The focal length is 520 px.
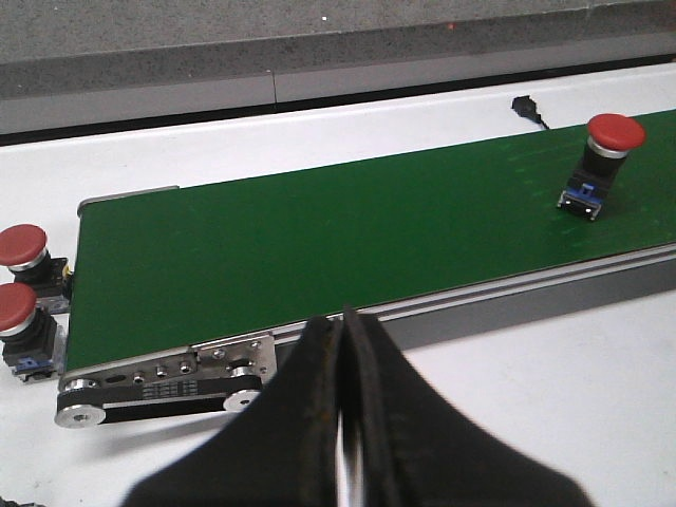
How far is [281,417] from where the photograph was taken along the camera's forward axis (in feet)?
0.231

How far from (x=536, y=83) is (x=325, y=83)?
10.76 inches

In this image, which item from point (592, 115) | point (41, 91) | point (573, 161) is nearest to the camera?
point (573, 161)

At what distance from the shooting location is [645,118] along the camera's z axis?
0.512 m

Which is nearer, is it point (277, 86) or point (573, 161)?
point (573, 161)

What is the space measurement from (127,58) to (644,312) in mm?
540

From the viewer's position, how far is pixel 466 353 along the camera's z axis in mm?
417

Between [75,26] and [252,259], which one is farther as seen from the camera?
[75,26]

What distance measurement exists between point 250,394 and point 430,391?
28.8cm

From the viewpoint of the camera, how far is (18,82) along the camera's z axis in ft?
1.734

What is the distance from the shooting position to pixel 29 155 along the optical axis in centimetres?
56.4

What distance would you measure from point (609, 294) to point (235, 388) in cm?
31.1

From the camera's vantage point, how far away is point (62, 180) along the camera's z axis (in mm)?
539

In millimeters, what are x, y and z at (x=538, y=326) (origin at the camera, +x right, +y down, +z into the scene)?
(165, 78, 433)

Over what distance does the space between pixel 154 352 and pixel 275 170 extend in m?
0.270

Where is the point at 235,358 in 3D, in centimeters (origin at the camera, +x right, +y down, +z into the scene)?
(-7.0, 8.5, 35.0)

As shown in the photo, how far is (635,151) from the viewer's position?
480 millimetres

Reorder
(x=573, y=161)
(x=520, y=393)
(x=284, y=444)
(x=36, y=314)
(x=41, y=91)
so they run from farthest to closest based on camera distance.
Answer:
(x=41, y=91) > (x=573, y=161) > (x=520, y=393) > (x=36, y=314) > (x=284, y=444)

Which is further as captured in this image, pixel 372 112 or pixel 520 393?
pixel 372 112

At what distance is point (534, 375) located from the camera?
0.404 metres

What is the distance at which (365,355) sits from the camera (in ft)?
0.297

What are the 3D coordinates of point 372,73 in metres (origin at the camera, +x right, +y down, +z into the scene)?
(0.040, -0.188, 0.618)

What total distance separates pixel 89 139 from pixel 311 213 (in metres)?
0.315
